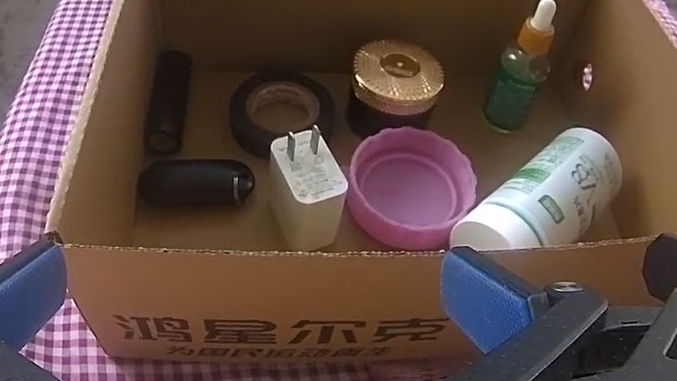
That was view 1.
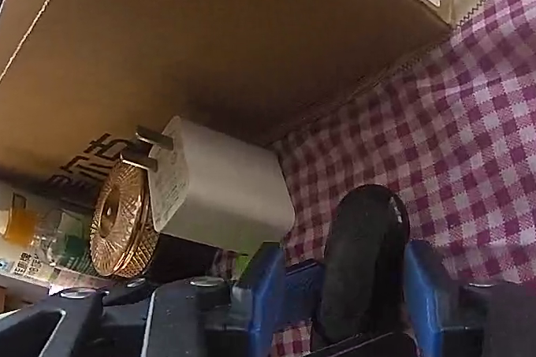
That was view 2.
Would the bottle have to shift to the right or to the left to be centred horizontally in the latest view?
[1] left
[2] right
2
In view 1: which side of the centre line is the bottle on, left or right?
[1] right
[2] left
1
